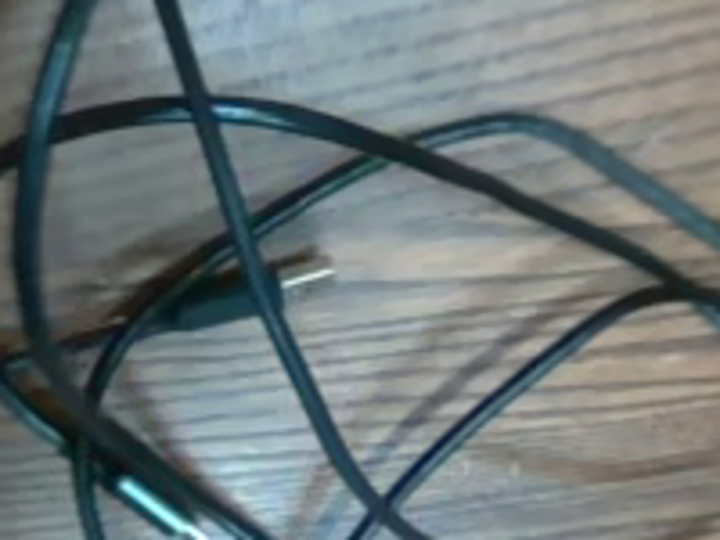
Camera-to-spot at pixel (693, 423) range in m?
About 0.315 metres.
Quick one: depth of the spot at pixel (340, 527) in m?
About 0.301 metres.
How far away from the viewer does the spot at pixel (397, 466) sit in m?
About 0.300 metres.
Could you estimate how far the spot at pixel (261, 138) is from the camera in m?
About 0.272 metres.
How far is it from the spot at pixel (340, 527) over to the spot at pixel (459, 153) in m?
About 0.099 metres.
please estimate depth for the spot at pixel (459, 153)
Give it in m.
About 0.283 metres.
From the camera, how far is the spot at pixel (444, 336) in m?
About 0.294 metres.
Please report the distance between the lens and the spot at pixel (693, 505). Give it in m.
About 0.321 metres.
